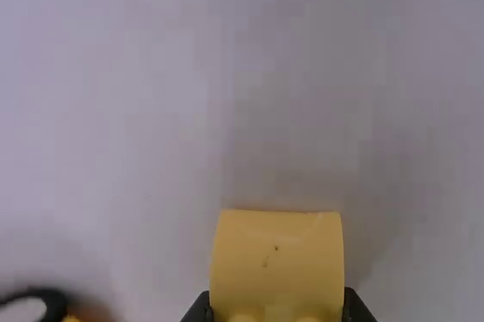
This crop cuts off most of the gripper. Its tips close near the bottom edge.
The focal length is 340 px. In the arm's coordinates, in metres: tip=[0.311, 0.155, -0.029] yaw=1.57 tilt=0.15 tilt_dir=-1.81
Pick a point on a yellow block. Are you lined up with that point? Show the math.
Yellow block: pixel (276, 254)
Spot straight below the gripper: (279, 309)
Error right in the image ≈ 0.001 m
Error up in the image ≈ 0.023 m
Image right, in the arm's axes = (cos(yaw), sin(yaw)) = (cos(1.57), sin(1.57)) = (0.001, 1.000)
Image up, in the arm's axes = (-sin(yaw), cos(yaw)) = (-1.000, 0.001)
Move = error right * image right + error up * image up = 0.001 * (0.001, 1.000) + 0.023 * (-1.000, 0.001) = (-0.023, 0.001) m
New position = tip + move = (0.311, 0.155) + (-0.023, 0.001) = (0.288, 0.156) m
Length of the move = sqrt((-0.023)^2 + 0.001^2) = 0.023 m
Lined up (within 0.02 m)? 0.023 >= 0.02, so no
